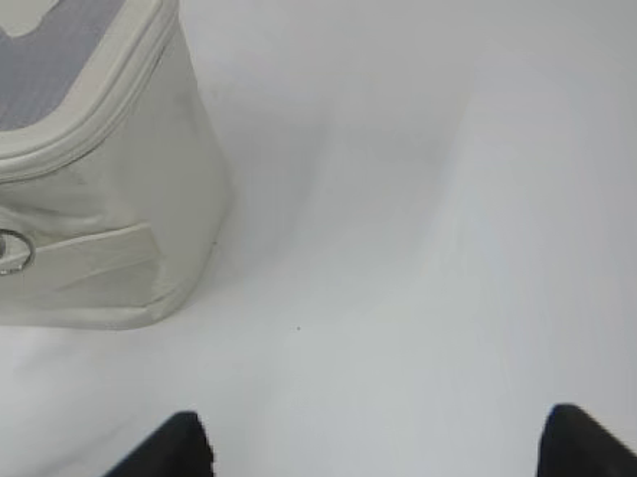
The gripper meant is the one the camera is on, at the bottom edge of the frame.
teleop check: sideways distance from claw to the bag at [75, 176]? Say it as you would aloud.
thirteen centimetres left
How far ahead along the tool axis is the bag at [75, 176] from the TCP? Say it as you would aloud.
twenty-one centimetres
